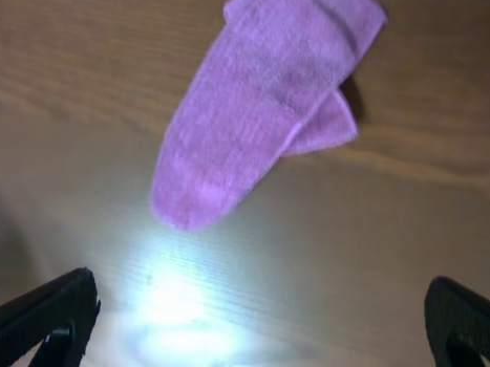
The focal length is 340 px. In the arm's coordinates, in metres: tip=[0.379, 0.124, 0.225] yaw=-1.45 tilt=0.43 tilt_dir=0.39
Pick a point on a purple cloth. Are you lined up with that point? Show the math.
Purple cloth: pixel (286, 51)
Going straight down, the gripper lands at: (289, 210)
Error right in the image ≈ -0.002 m
Error up in the image ≈ 0.138 m
Image right, in the arm's axes = (cos(yaw), sin(yaw)) = (cos(-1.45), sin(-1.45)) = (0.121, -0.993)
Image up, in the arm's axes = (-sin(yaw), cos(yaw)) = (0.993, 0.121)
Move = error right · image right + error up · image up = -0.002 · (0.121, -0.993) + 0.138 · (0.993, 0.121) = (0.137, 0.019) m
Goal = tip + move = (0.379, 0.124) + (0.137, 0.019) = (0.516, 0.143) m
Distance to move = √(0.137² + 0.019²) = 0.138 m
Lined up (within 0.02 m)? 0.138 ≥ 0.02, so no
